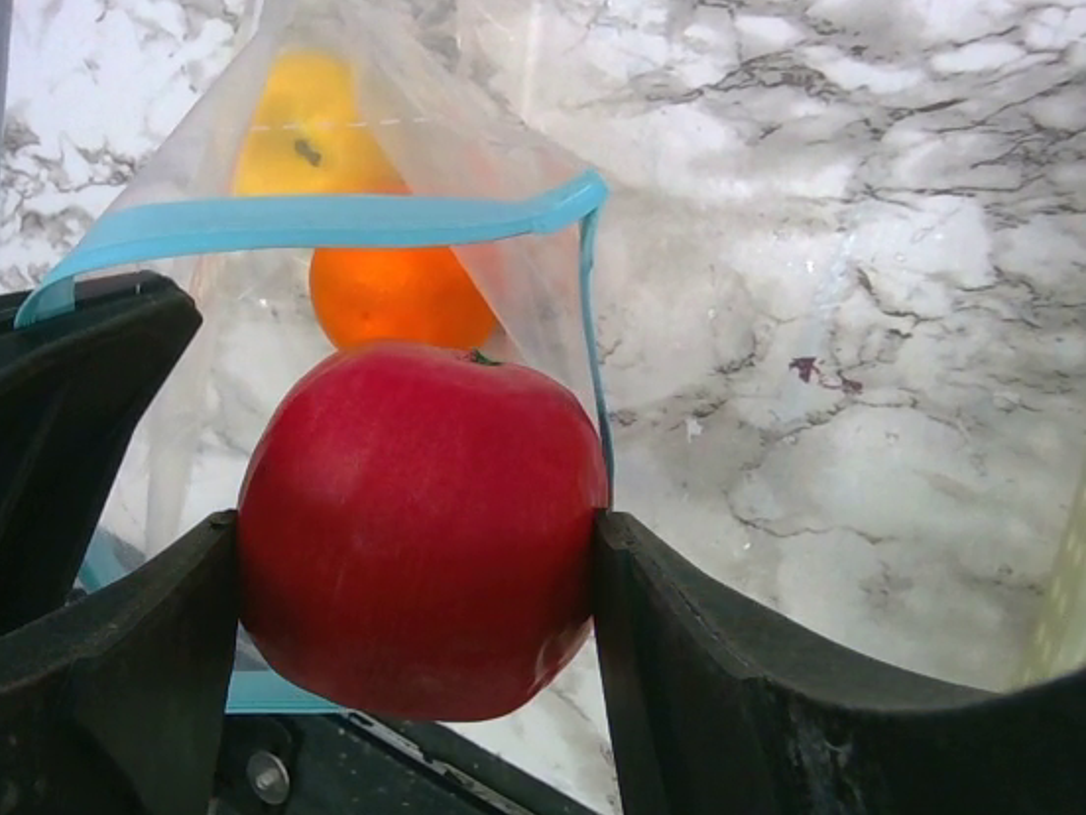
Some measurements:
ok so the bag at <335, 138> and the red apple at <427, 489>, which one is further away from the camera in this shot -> The bag lies farther out.
